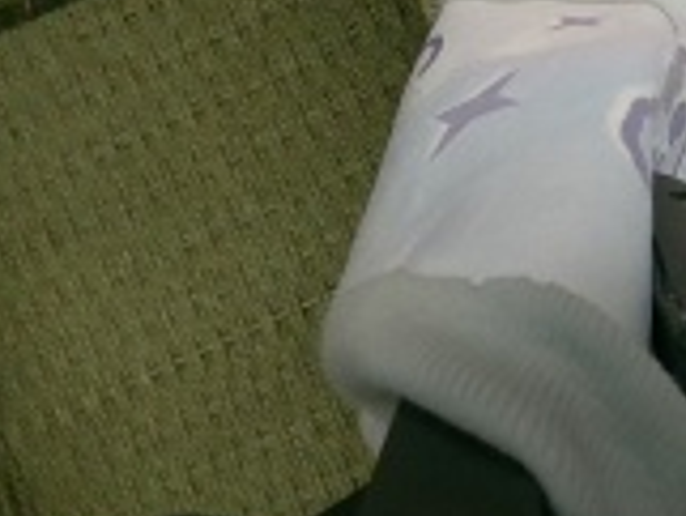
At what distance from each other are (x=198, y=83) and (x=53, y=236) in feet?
0.308

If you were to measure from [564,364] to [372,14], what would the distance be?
35.5 centimetres

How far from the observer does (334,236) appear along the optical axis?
410mm

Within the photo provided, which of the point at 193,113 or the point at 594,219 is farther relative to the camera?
the point at 193,113

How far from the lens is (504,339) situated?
0.243 ft

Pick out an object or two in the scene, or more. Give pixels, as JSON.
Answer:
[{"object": "pale grey printed cotton shirt", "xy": [624, 142]}]

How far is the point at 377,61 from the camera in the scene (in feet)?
1.334

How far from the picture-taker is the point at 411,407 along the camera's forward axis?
3.01 inches

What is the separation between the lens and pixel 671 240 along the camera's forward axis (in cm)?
9.8

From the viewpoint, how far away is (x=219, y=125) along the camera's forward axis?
0.424m

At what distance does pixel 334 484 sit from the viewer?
409mm

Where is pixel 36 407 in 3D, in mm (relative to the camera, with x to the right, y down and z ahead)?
(-131, 64, 439)

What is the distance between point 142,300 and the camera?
0.430m

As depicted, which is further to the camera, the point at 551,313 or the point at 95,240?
the point at 95,240

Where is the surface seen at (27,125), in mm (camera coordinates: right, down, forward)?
(-139, -60, 443)

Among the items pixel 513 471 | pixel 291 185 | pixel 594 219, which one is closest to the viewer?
pixel 513 471

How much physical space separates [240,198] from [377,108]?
0.072m
